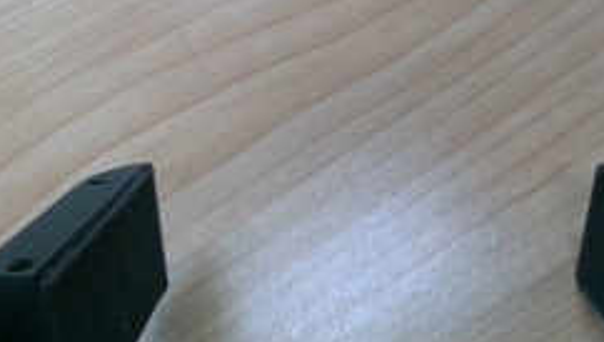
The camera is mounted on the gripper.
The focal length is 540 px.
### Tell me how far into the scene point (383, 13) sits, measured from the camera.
About 14 centimetres.

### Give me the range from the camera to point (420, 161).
About 12 centimetres.

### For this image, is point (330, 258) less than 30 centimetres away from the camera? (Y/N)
Y.

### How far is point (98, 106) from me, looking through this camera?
About 14 centimetres.

